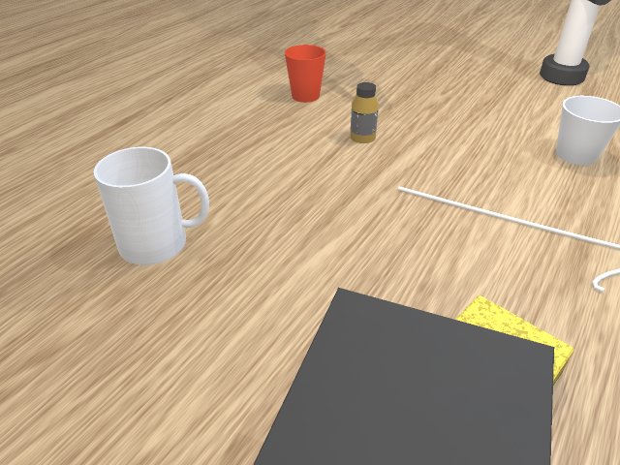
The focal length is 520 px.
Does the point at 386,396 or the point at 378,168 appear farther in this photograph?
the point at 378,168

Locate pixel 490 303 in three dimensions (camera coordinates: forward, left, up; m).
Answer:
(0.527, -0.185, -0.073)

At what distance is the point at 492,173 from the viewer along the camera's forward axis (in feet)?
2.56

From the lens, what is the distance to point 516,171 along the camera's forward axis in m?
0.78

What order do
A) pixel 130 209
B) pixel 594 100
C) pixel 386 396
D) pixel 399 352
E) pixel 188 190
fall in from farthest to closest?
pixel 594 100 > pixel 188 190 > pixel 130 209 > pixel 399 352 > pixel 386 396

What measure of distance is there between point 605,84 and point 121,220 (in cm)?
95.5

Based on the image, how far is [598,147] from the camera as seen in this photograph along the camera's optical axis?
772 millimetres

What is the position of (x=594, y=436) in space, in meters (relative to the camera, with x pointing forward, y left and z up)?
(0.457, -0.252, -0.180)

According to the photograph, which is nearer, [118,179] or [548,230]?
[118,179]

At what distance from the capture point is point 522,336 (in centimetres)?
49.4

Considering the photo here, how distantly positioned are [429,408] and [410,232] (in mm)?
385

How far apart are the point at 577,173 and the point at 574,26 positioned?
363 millimetres

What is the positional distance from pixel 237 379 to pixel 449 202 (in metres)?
0.39

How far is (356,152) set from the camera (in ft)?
2.71

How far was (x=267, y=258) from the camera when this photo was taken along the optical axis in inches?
25.03

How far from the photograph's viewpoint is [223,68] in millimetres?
1090

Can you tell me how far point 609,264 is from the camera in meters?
0.63

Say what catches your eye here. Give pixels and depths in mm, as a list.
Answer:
- cup (305, 71): 918 mm
- mug (145, 204): 573 mm
- bottle (364, 113): 815 mm
